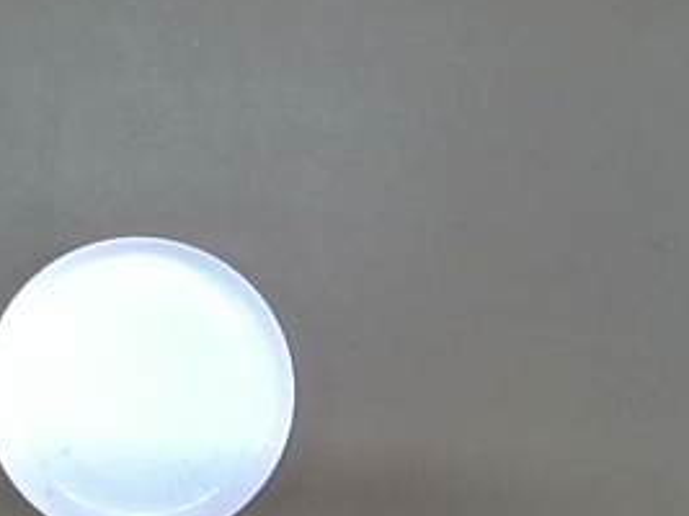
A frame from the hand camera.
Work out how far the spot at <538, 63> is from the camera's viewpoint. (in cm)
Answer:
63.9 cm.
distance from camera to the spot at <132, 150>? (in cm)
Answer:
59.8 cm.
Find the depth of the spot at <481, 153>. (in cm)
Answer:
63.3 cm.
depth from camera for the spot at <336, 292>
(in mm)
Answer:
617 mm.
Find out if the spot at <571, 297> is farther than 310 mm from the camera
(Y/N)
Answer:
Y.
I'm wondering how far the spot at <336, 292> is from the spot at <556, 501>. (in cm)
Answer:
19.3 cm.
